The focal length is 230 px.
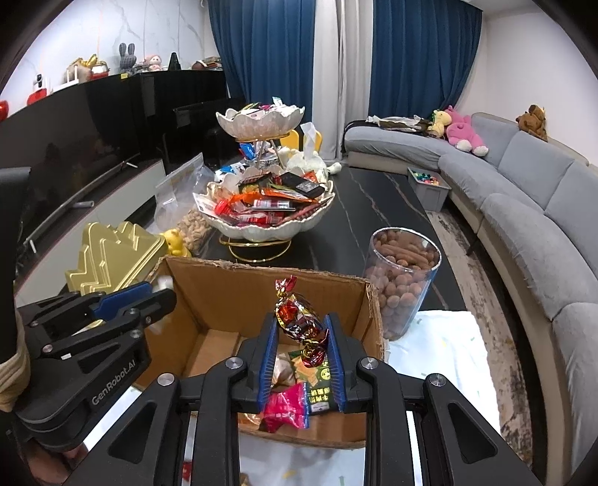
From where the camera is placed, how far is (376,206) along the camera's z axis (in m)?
0.644

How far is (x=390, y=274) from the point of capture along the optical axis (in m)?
0.255

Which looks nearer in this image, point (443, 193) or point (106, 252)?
point (106, 252)

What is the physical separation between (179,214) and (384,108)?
7.900 ft

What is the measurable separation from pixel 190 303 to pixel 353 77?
2.541 meters

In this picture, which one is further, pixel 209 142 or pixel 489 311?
pixel 209 142

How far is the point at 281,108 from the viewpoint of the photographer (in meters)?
0.455

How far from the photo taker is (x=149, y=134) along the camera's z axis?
4.174 feet

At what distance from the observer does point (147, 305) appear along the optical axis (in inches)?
4.93

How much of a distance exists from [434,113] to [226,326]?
2601mm

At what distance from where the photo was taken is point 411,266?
298 mm

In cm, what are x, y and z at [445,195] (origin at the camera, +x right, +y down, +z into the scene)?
(99.5, -42.9, 134.0)

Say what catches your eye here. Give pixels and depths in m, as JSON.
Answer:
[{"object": "red-and-gold foil-wrapped sweet", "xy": [301, 322], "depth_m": 0.110}, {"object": "pink packet", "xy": [288, 408], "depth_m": 0.215}, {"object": "cardboard box", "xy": [232, 292], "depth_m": 0.252}, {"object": "green-and-yellow packet", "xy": [318, 378], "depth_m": 0.248}, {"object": "bowl stand", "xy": [264, 217], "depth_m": 0.415}, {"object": "gold lid", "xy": [112, 258], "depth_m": 0.256}]

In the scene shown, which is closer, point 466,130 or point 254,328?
point 254,328

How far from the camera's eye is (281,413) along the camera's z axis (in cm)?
21.2

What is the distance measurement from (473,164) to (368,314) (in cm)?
166.4

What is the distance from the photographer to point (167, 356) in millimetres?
237

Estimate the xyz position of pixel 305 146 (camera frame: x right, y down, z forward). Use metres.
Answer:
(0.008, -0.350, 0.667)
